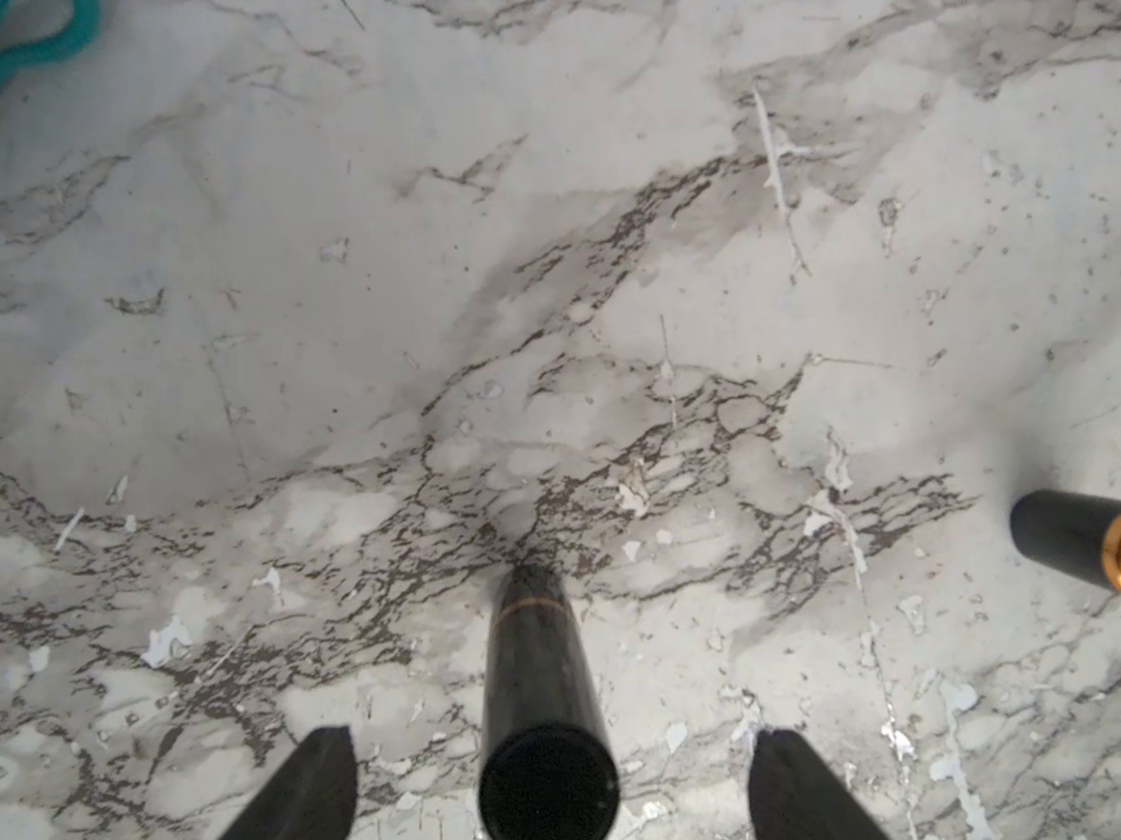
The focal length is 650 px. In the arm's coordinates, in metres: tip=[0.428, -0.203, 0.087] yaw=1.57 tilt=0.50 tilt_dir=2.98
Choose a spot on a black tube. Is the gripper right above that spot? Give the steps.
Black tube: at (547, 776)
Where the gripper would land: (546, 755)
Gap right in the image ≈ 0.000 m
Gap up in the image ≈ -0.003 m
Image right, in the arm's axes = (cos(yaw), sin(yaw)) = (cos(1.57), sin(1.57)) = (0.001, 1.000)
Image up, in the arm's axes = (-sin(yaw), cos(yaw)) = (-1.000, 0.001)
Move = gap right · image right + gap up · image up = 0.000 · (0.001, 1.000) + (-0.003) · (-1.000, 0.001) = (0.003, 0.000) m
Target = tip + move = (0.428, -0.203) + (0.003, 0.000) = (0.431, -0.203) m
Distance to move = √(0.003² + 0.000²) = 0.003 m
Lined up (within 0.02 m)? 0.003 < 0.02, so yes
